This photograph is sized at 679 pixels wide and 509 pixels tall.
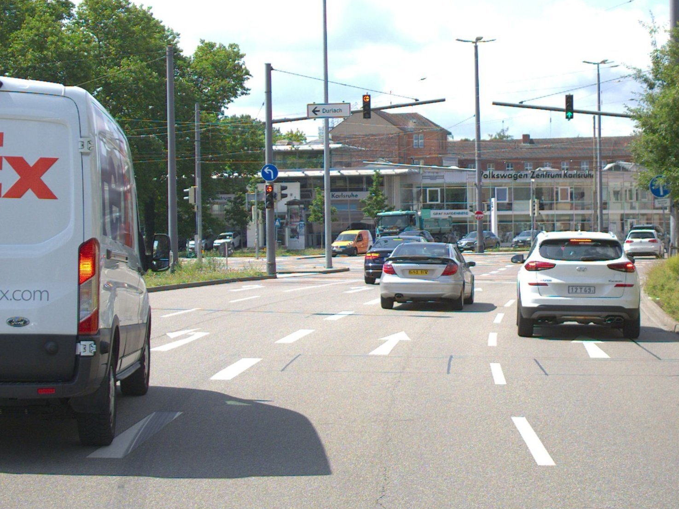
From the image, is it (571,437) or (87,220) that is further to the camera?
(571,437)

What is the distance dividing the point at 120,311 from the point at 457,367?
27.6 feet

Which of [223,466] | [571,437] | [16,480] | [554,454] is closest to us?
[16,480]

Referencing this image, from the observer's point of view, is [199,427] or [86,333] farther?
[199,427]

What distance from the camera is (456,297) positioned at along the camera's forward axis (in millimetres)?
31970

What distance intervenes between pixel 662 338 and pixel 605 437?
12212mm

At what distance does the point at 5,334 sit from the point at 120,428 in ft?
5.13

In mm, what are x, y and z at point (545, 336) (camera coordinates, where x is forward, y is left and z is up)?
(24332, -3181, -1263)

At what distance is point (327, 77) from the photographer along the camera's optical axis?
53.8 meters

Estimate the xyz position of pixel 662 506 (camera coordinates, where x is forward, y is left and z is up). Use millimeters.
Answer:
(9105, -1864, -1444)

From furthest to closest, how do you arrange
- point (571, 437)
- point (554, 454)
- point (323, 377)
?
point (323, 377), point (571, 437), point (554, 454)

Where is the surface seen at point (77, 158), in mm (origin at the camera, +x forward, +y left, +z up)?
(9993, 1662, 604)

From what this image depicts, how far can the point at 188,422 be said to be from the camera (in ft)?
42.6

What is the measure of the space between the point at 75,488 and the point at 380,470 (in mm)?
2047

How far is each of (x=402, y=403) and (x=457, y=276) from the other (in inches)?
670

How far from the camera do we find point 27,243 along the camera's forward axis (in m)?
9.96

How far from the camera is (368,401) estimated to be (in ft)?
48.4

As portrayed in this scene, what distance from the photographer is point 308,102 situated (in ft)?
178

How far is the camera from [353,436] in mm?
12131

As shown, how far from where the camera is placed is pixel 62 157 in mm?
10036

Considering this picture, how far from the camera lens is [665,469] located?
34.5 feet

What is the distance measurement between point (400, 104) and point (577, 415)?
134 feet
